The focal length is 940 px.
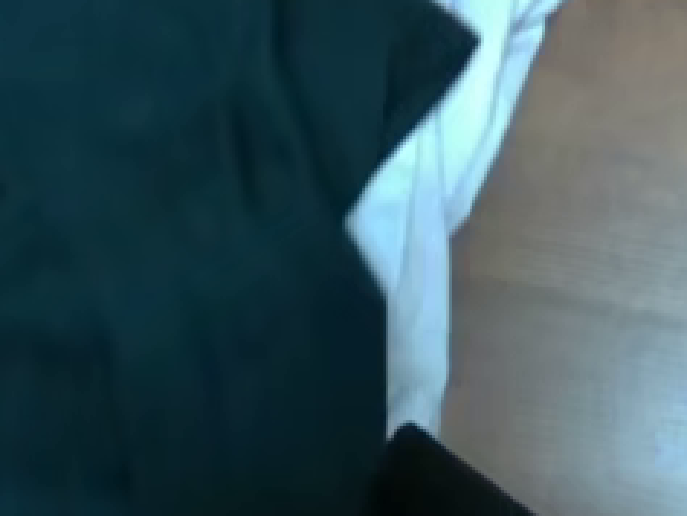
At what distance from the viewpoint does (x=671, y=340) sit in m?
0.34

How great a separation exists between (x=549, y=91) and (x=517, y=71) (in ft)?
0.12

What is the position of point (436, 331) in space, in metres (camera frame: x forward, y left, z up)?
(0.286, -0.029, -0.023)

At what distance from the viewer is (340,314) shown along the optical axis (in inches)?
9.83

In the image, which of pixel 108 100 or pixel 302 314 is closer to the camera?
pixel 302 314

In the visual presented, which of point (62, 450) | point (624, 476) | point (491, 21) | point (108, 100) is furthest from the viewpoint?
point (624, 476)

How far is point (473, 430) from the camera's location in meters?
0.35

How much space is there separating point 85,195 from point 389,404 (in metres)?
0.10

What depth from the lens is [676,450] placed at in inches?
12.98

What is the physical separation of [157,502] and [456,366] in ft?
0.48

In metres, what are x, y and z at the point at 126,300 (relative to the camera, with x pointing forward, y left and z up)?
(0.249, 0.053, -0.011)

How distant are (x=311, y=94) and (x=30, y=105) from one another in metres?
0.08

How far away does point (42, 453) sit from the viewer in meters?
0.24

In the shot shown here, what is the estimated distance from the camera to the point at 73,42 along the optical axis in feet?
0.93

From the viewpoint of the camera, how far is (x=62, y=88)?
11.11 inches

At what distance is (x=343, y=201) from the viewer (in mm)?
260

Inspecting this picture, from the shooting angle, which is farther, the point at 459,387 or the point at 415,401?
the point at 459,387

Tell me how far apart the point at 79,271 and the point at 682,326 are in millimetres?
210

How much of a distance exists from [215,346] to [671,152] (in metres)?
0.20

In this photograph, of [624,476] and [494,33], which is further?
[624,476]

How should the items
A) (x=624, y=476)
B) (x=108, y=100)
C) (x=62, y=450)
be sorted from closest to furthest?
(x=62, y=450)
(x=108, y=100)
(x=624, y=476)

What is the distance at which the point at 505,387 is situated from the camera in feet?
1.14

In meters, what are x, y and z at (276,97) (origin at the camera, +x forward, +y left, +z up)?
(0.258, 0.016, 0.041)
